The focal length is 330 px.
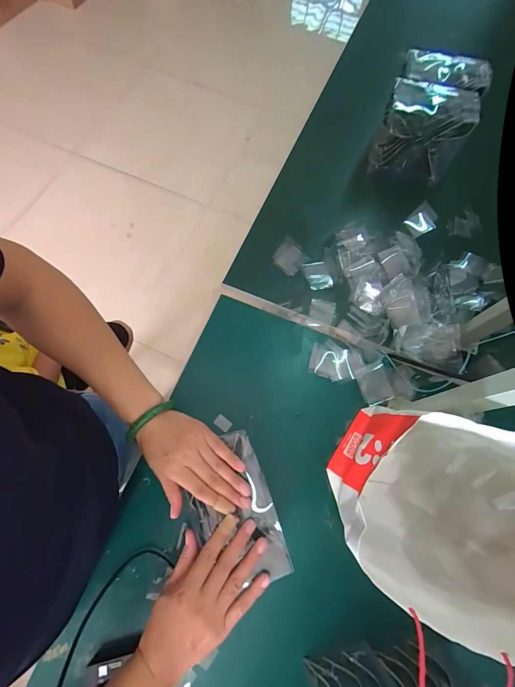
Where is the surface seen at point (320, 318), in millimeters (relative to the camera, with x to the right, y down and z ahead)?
(134, -52, 690)

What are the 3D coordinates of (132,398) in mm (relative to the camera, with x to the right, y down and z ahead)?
(-160, 71, 418)

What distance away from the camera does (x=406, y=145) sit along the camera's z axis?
79.1cm

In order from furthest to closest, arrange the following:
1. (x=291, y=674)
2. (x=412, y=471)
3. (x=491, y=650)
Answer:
(x=412, y=471) → (x=291, y=674) → (x=491, y=650)

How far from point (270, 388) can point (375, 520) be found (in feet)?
0.932

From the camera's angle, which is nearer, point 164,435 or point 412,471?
point 164,435

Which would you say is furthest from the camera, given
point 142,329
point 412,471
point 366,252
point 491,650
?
point 142,329

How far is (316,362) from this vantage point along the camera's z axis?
2.118ft

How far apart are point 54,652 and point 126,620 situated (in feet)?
0.341

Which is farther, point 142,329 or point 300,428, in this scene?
point 142,329

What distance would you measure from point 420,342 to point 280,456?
366 mm

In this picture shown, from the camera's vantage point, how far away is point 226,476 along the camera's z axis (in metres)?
0.412

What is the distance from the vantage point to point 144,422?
0.422 meters

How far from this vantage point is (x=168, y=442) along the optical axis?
1.343 feet

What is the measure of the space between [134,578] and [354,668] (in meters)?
0.354

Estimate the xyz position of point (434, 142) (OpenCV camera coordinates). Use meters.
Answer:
(0.436, -0.495, 0.807)

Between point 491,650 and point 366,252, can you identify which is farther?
point 366,252

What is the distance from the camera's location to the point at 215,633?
0.352m

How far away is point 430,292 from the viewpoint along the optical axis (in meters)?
0.725

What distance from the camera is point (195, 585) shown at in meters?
0.361

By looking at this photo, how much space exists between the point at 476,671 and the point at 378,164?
0.992 m

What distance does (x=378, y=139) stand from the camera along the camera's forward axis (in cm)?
84.4

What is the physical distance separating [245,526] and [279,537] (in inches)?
2.00
